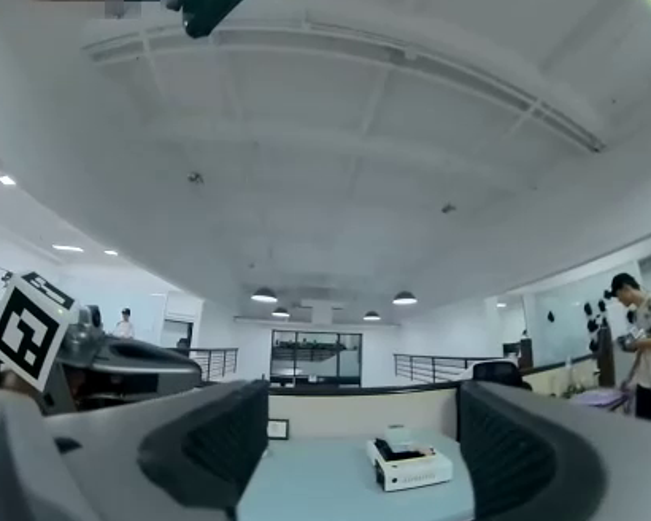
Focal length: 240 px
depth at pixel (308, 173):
11.2 feet
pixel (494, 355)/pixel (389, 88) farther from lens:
pixel (494, 355)
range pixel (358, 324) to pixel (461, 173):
20.8 feet
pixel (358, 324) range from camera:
27.0 feet
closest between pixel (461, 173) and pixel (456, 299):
pixel (461, 173)
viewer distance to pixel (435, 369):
18.9 feet
